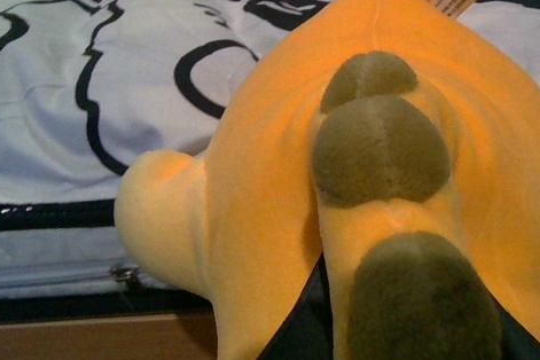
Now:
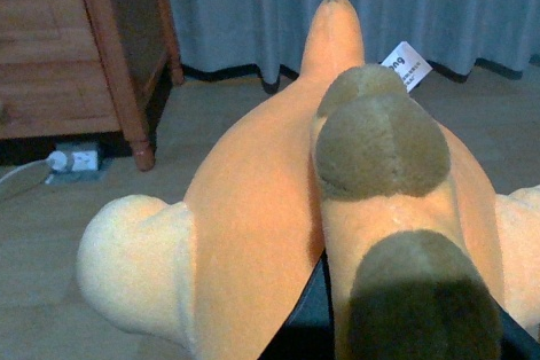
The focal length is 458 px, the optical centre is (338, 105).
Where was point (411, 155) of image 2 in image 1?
moved
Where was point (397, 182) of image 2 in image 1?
moved
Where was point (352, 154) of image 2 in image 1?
moved
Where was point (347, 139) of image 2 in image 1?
moved
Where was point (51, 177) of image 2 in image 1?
hidden
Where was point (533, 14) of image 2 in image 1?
hidden
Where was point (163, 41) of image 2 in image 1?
hidden
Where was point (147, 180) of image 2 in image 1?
hidden
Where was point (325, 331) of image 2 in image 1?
on the gripper
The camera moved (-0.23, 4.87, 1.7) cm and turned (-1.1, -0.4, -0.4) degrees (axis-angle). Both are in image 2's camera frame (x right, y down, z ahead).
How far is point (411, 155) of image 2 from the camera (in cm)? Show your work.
In image 1: it moved, so can't triangulate
Estimated depth ≈ 7.4 cm
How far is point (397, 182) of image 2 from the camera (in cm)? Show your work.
In image 1: it moved, so can't triangulate
Estimated depth ≈ 7.2 cm
